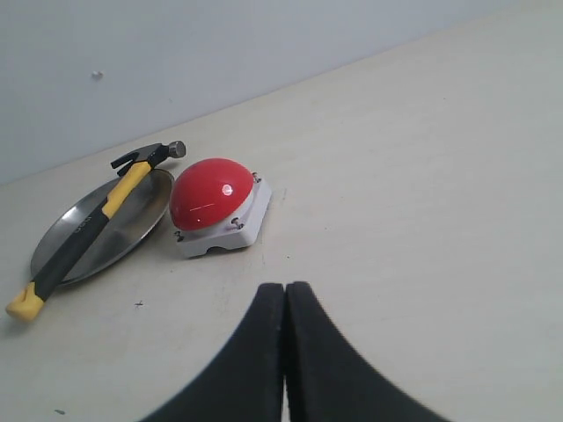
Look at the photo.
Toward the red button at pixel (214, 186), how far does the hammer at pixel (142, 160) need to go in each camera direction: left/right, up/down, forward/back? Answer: 4.7 inches to the right, then 1.5 inches down, then 6.5 inches back
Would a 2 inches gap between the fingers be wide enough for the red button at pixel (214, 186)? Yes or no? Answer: No
